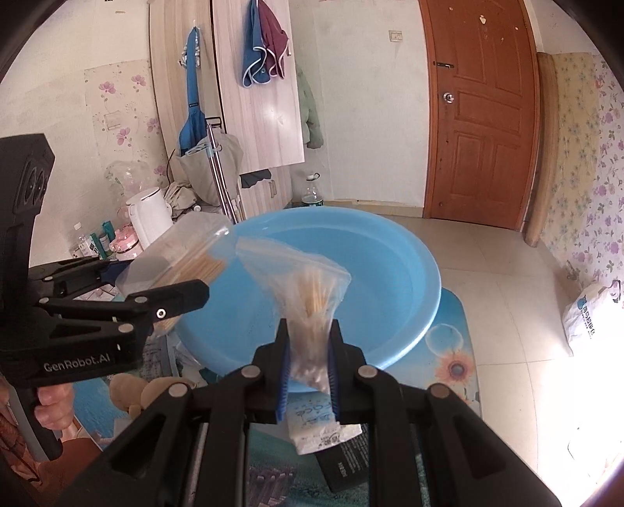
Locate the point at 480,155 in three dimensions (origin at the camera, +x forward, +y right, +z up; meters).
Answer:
(1.179, 1.149, 0.721)

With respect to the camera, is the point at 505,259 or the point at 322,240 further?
the point at 505,259

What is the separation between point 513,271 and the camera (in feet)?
3.388

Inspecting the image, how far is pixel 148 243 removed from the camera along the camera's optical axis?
579mm

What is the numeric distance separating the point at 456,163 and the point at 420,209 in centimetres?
44.3

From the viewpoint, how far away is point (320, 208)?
0.322 metres

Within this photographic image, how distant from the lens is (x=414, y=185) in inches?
58.30

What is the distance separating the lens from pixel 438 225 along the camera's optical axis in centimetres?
150.0

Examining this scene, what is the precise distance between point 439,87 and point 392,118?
40.3cm

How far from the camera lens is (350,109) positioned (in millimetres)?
1284

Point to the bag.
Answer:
(308, 289)

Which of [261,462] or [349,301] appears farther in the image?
[349,301]

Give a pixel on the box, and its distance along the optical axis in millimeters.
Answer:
[183, 261], 138 millimeters

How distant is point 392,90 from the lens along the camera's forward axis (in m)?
1.132

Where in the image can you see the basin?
(390, 273)

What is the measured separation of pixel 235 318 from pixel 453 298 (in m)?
0.283

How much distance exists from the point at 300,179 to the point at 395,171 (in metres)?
0.687

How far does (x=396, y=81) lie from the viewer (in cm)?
108.9

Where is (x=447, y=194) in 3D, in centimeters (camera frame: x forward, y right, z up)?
(143.0, 97.0, 48.3)

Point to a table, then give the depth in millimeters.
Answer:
(456, 351), 219 millimeters

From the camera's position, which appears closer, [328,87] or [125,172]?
[125,172]
